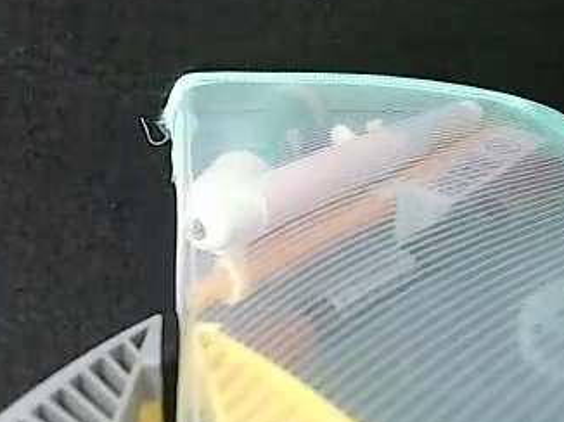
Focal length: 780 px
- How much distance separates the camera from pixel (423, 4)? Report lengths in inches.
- Pixel (423, 4) sits about 9.4 in away.
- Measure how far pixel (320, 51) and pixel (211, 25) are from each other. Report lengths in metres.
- Approximately 0.034 m.
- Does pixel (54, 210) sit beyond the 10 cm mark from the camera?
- yes
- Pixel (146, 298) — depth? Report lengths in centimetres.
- The camera is 24.4 cm from pixel (146, 298).
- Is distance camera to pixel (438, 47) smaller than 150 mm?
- no
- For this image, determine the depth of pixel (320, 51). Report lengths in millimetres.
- The depth is 238 mm.
